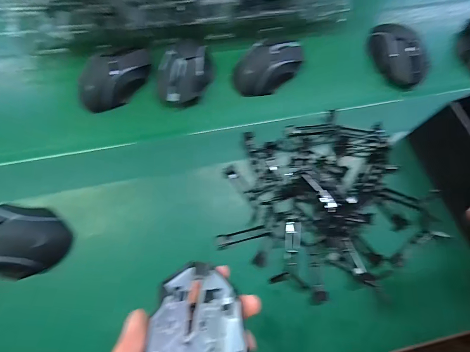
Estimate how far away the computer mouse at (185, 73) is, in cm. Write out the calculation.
Edges: (185, 39), (185, 107)
Actual size: about 9.6 cm
Size in the image = 107 - 39 = 68 px
Focal length: about 290 px
Distance from the camera = focal length * actual size / size in the image = 290 * 9.6 / 68 = 40.9 cm
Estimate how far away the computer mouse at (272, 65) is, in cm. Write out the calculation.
Edges: (236, 91), (298, 42)
Actual size: about 11.4 cm
Size in the image = sqrt((298 - 236)^2 + (91 - 42)^2) = 79 px
Distance from the camera = focal length * actual size / size in the image = 290 * 11.4 / 79 = 41.8 cm
